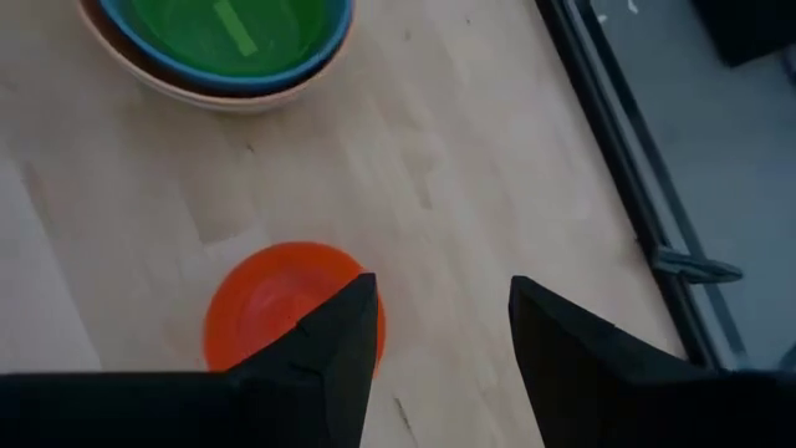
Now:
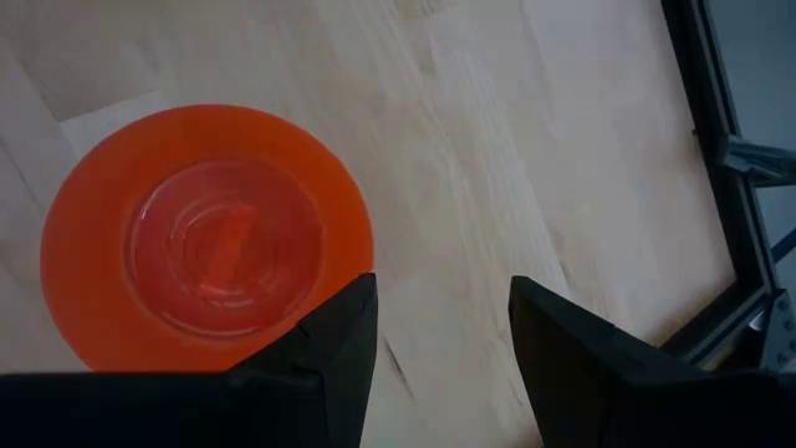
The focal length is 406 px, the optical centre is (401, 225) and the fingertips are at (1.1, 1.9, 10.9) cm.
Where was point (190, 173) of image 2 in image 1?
[275, 278]
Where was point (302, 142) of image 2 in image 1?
[343, 260]
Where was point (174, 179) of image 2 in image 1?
[264, 283]
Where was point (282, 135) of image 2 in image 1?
[330, 256]
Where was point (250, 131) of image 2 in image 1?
[312, 253]
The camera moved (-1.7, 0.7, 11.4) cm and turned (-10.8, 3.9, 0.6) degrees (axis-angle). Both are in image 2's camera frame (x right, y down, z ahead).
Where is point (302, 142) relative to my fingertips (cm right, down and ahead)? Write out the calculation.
Same point in image 1: (343, 260)
Lens distortion: small
With the camera's turn undone = (343, 260) rotated by (10.8, -3.9, -0.6) degrees = (314, 184)
Shift in y = 184 − 142 = 42 px
Pixels from centre = 184 − 225 = -41 px
Depth = (focal length × move down − pixels from centre × move ahead) ÷ shift = (406 × 0.7 − (-41) × 11.4) ÷ 42 = (284.2 − (-467.4)) ÷ 42 = 751.6 ÷ 42 = 17.9 cm
Right of the camera = (x − centre x) × depth ÷ focal length = (302 − 401) × 17.9 ÷ 406 = -4.4 cm
Down from the camera = (y − centre y) × depth ÷ focal length = (142 − 225) × 17.9 ÷ 406 = -3.7 cm
Offset = (right, down, depth) − fingertips = (-4.4, -3.7, 17.9) − (1.1, 1.9, 10.9) = (-5.5, -5.6, 7.0) cm
Is that point where the fingertips would close? no
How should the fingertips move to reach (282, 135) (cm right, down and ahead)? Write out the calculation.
Same point in image 1: (330, 256)
Lens distortion: small
With the camera's turn undone = (330, 256) rotated by (10.8, -3.9, -0.6) degrees = (301, 180)
Shift in y = 180 − 135 = 45 px
Pixels from centre = 180 − 225 = -45 px
Depth = (focal length × move down − pixels from centre × move ahead) ÷ shift = (406 × 0.7 − (-45) × 11.4) ÷ 45 = (284.2 − (-513)) ÷ 45 = 797.2 ÷ 45 = 17.7 cm
Right of the camera = (x − centre x) × depth ÷ focal length = (282 − 401) × 17.7 ÷ 406 = -5.2 cm
Down from the camera = (y − centre y) × depth ÷ focal length = (135 − 225) × 17.7 ÷ 406 = -3.9 cm
Offset = (right, down, depth) − fingertips = (-5.2, -3.9, 17.7) − (1.1, 1.9, 10.9) = (-6.3, -5.8, 6.8) cm
Is that point where the fingertips would close? no
